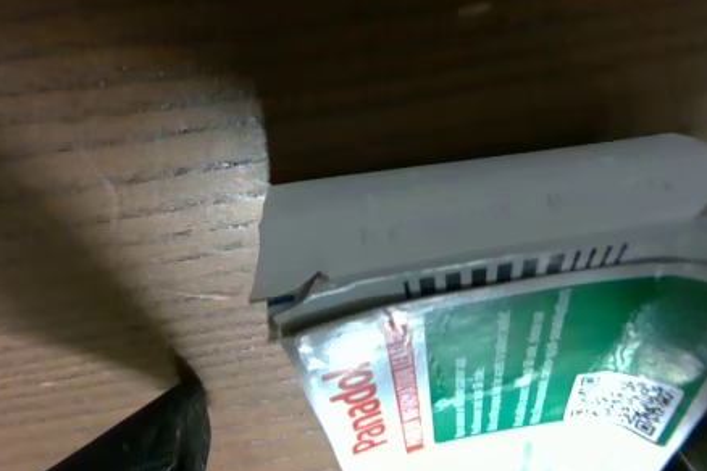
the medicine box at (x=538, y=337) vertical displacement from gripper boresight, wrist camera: 0.034 m up.
